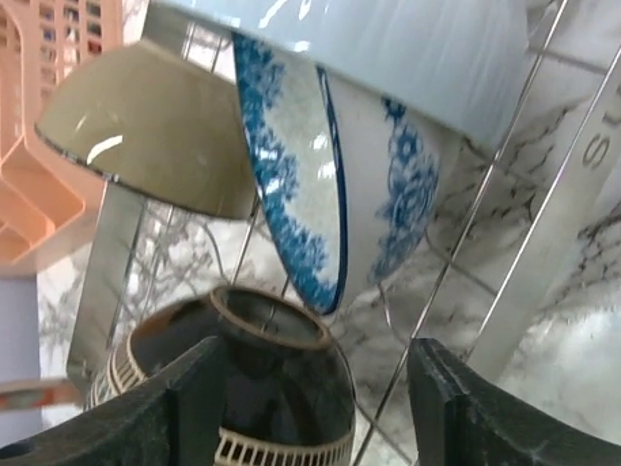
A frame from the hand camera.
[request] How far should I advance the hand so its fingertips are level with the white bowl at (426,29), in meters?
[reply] 0.041
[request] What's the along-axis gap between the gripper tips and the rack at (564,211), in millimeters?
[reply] 29
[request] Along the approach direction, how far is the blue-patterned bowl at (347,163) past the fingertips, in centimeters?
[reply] 2.2
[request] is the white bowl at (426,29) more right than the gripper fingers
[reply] yes
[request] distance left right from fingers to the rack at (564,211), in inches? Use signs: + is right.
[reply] 2.8
